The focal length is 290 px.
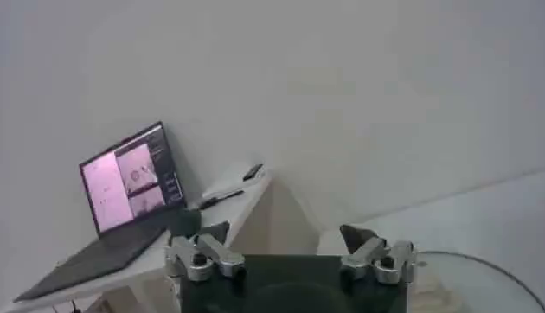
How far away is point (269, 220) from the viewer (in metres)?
0.810

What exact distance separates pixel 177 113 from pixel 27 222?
854mm

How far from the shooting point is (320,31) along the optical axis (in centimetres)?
65.7

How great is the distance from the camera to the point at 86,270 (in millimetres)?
622

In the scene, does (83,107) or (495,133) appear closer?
(495,133)

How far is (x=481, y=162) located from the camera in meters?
0.627

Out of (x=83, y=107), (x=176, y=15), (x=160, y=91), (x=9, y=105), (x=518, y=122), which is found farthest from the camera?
(x=9, y=105)

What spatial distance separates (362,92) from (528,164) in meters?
0.384

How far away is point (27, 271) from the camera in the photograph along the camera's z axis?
1198 mm

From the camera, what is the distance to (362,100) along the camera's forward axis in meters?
0.667

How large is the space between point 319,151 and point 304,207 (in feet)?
0.522

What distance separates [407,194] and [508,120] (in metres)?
0.254

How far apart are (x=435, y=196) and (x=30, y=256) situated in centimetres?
150.3

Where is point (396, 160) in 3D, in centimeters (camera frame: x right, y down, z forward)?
(29.6, 1.0, 67.7)

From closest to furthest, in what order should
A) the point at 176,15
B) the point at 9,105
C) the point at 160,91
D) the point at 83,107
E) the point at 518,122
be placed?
the point at 518,122 < the point at 176,15 < the point at 160,91 < the point at 83,107 < the point at 9,105

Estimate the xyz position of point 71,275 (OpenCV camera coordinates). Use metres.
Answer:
(-0.458, 0.271, 0.643)

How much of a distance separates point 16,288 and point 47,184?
60.1 cm

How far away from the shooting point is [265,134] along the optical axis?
756mm

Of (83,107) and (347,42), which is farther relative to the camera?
(83,107)

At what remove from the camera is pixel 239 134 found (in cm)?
77.7

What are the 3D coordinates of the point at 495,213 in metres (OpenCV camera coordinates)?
(0.430, 0.110, 0.543)

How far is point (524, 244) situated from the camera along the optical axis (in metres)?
0.449
